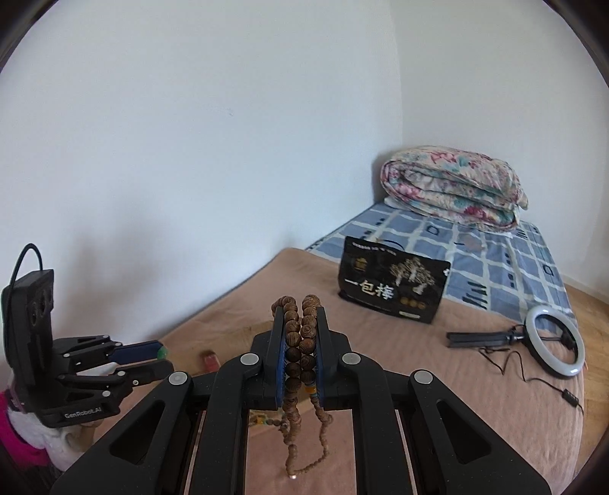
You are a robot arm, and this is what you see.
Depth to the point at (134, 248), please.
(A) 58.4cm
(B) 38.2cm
(B) 38.2cm
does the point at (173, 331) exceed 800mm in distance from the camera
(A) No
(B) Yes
(A) No
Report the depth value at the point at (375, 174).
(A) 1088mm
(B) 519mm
(A) 1088mm
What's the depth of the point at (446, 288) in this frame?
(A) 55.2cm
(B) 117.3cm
(A) 55.2cm
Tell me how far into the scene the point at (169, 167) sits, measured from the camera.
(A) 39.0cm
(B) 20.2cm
(A) 39.0cm
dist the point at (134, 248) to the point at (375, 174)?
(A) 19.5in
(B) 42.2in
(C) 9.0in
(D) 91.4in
(B) 42.2in
